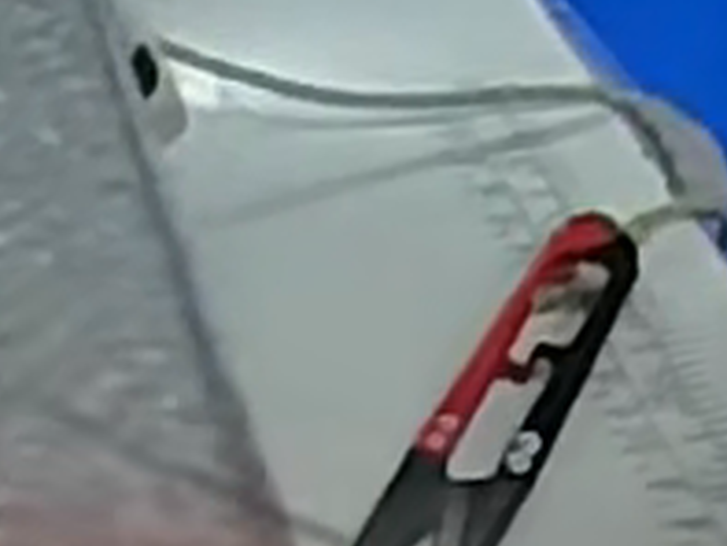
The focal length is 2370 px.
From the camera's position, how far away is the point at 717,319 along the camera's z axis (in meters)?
0.440

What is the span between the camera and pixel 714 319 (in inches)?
17.35

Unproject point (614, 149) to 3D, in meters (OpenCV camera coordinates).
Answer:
(0.051, -0.025, 0.483)

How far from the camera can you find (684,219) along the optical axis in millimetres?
461

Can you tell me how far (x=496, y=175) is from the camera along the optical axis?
18.64 inches

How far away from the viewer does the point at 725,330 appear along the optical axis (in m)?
0.439

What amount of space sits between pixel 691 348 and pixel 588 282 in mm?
23

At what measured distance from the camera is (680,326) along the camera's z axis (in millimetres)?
435

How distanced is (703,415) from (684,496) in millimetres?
24

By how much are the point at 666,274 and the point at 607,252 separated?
0.013 meters

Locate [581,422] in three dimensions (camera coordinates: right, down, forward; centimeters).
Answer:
(3.8, 2.6, 40.9)

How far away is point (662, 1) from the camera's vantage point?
2.756 ft

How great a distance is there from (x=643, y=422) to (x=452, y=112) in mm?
97

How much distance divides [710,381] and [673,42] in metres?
0.437

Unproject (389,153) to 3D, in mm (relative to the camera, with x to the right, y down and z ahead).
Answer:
(5, -24, 476)

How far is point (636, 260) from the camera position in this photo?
1.446ft

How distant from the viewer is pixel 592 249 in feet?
1.443
